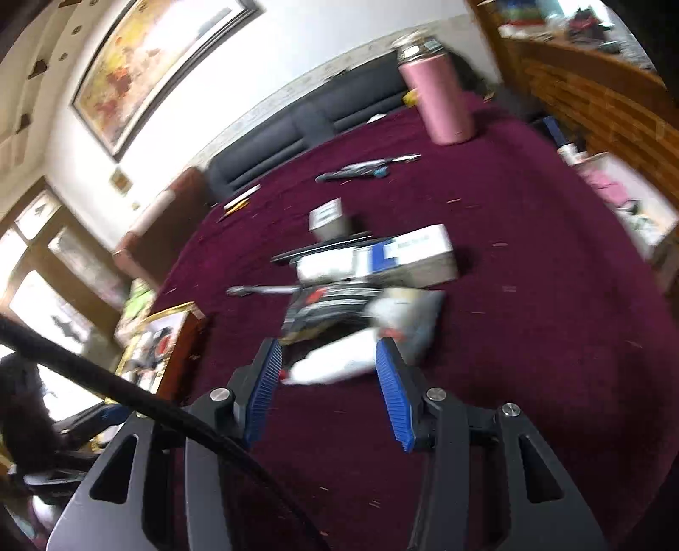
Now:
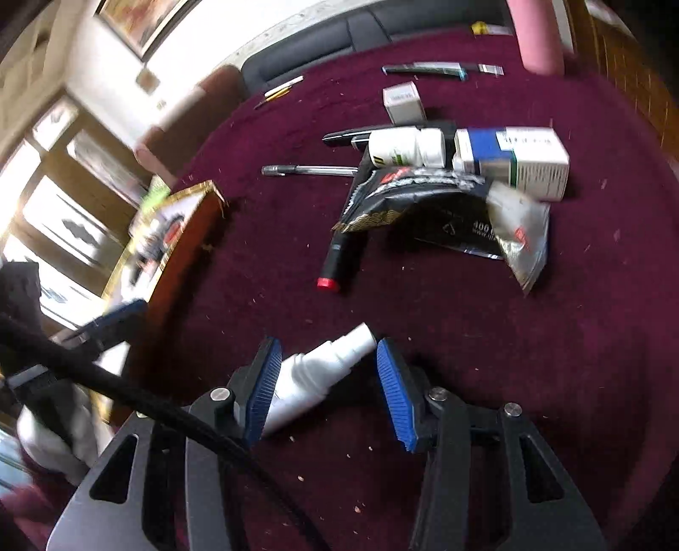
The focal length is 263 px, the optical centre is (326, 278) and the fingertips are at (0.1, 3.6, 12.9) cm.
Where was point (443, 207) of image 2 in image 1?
[349, 319]
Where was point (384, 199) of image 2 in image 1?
[303, 320]
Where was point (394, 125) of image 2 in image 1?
[321, 246]
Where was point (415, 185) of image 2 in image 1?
[326, 308]
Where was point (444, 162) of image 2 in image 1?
[353, 275]
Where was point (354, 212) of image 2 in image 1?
[289, 328]
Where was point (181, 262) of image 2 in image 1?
[175, 370]
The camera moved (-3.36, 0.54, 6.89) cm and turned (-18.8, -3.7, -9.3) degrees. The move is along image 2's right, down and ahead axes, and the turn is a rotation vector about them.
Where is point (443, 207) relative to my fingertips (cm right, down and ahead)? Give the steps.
In image 1: (349, 319)
Lens distortion: too large to triangulate
Estimated depth ≈ 11.6 cm
Right of the camera ≈ 5.7 cm
Down from the camera ≈ -3.5 cm
From the fingertips = (right, down, depth) − fingertips = (5.7, -3.5, 11.6) − (0.1, 3.6, 12.9) = (5.6, -7.1, -1.3) cm
Is that point where the fingertips would close? no
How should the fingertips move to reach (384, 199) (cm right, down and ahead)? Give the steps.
In image 1: (303, 320)
Lens distortion: small
With the camera's turn undone = (303, 320) rotated by (18.8, 3.7, 9.3) degrees = (321, 230)
Shift in x = 321 − 384 = -63 px
Pixels from centre = 321 − 326 = -5 px
Depth = (focal length × move right − pixels from centre × move ahead) ÷ shift = (263 × (-3.36) − (-5) × 6.89) ÷ (-63) = (-883.68 − (-34.45)) ÷ (-63) = -849.23 ÷ (-63) = 13.5 cm
Right of the camera ≈ 3.2 cm
Down from the camera ≈ -4.3 cm
From the fingertips = (right, down, depth) − fingertips = (3.2, -4.3, 13.5) − (0.1, 3.6, 12.9) = (3.1, -7.9, 0.6) cm
Is that point where the fingertips would close? no
